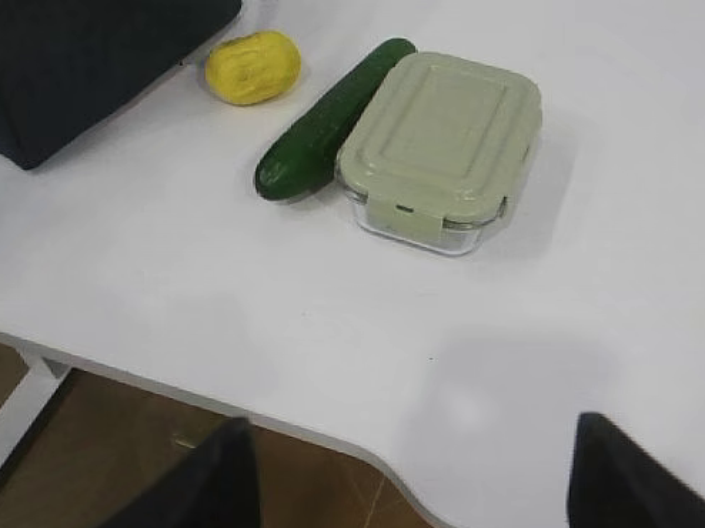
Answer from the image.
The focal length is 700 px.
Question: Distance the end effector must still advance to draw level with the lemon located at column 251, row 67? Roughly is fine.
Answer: Still 0.42 m.

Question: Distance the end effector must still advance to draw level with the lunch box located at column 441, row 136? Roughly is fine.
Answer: Still 0.33 m.

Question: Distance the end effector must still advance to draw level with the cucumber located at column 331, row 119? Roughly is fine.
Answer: Still 0.37 m.

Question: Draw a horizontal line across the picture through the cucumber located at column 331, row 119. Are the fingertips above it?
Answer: No.

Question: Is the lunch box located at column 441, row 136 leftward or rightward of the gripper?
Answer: I'm going with right.

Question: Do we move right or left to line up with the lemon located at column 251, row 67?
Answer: Looks like left.

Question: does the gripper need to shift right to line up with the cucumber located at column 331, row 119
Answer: No

